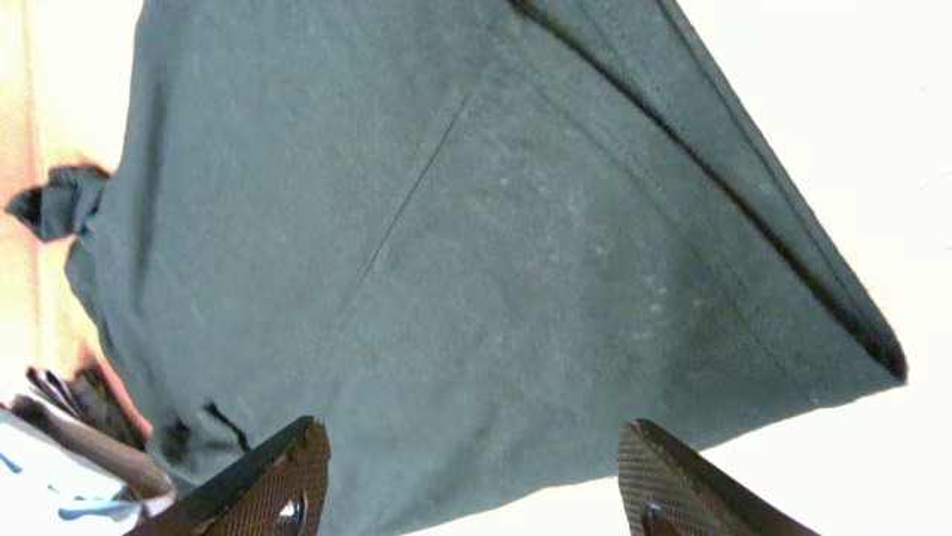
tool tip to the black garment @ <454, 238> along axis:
12 cm
